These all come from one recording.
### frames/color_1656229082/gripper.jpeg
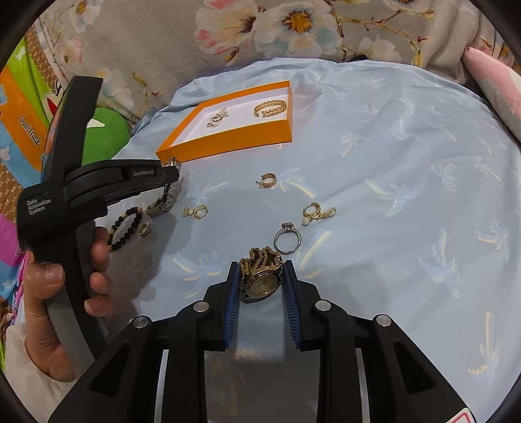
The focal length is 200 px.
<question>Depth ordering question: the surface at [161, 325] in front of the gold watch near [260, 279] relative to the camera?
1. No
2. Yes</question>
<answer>2. Yes</answer>
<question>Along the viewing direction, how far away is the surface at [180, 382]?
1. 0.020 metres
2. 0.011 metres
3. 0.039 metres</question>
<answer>3. 0.039 metres</answer>
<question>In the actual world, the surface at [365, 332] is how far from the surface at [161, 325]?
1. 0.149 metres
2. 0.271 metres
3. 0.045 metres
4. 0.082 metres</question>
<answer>4. 0.082 metres</answer>
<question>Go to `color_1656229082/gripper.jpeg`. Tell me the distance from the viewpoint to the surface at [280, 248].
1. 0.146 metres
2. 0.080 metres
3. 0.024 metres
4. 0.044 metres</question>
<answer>1. 0.146 metres</answer>
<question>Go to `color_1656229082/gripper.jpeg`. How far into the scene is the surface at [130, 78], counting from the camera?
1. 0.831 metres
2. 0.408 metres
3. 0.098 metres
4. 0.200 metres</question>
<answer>2. 0.408 metres</answer>
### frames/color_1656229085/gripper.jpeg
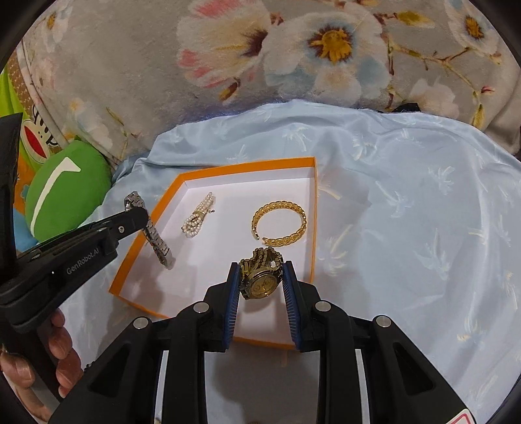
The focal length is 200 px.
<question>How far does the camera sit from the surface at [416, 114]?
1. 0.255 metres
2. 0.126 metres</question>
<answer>1. 0.255 metres</answer>
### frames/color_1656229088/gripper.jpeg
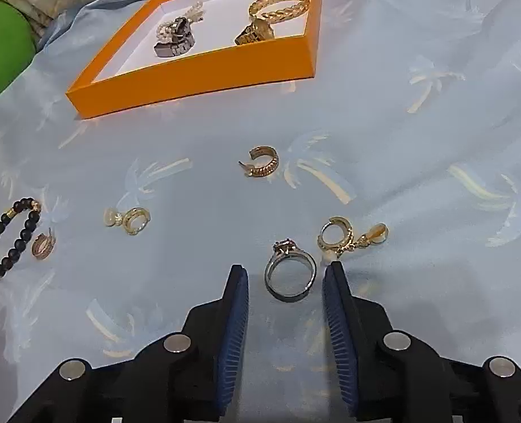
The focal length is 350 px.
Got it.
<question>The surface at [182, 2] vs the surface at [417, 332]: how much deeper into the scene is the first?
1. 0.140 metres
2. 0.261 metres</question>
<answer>2. 0.261 metres</answer>
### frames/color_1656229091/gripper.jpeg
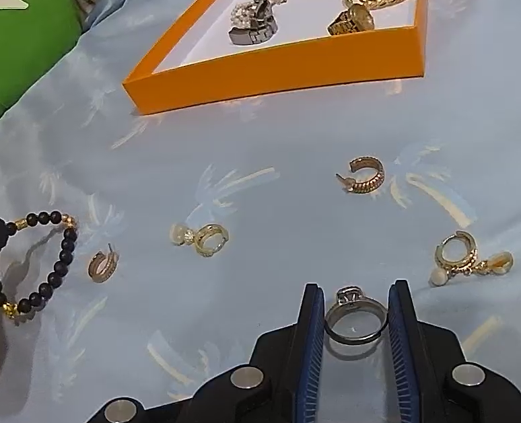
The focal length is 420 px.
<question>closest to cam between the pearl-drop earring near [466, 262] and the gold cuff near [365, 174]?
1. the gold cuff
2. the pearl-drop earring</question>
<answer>2. the pearl-drop earring</answer>
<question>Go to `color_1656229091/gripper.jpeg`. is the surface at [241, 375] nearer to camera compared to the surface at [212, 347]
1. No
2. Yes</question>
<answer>2. Yes</answer>
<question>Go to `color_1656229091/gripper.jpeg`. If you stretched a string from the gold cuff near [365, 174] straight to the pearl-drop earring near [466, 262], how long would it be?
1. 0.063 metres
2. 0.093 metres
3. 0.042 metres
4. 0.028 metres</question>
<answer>1. 0.063 metres</answer>
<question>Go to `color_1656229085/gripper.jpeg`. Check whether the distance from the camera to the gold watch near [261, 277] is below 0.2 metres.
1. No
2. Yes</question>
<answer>2. Yes</answer>
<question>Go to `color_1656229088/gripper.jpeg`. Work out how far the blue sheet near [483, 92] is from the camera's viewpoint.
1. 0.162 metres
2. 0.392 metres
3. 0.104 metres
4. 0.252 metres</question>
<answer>1. 0.162 metres</answer>
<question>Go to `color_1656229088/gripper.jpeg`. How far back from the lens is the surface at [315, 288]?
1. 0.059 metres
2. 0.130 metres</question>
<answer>2. 0.130 metres</answer>
